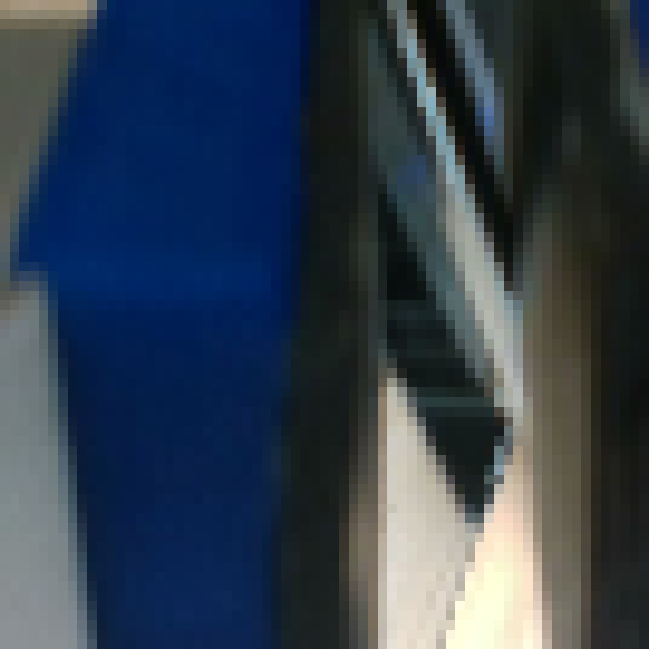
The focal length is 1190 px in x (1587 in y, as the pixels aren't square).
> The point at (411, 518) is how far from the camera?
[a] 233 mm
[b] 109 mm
[a] 233 mm
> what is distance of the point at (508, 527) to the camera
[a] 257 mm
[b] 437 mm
[a] 257 mm
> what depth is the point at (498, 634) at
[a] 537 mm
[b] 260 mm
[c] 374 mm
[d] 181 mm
[b] 260 mm
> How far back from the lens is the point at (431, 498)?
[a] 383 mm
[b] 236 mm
[b] 236 mm
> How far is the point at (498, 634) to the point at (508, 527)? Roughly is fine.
18 mm
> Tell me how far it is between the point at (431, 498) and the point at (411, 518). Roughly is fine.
6 mm
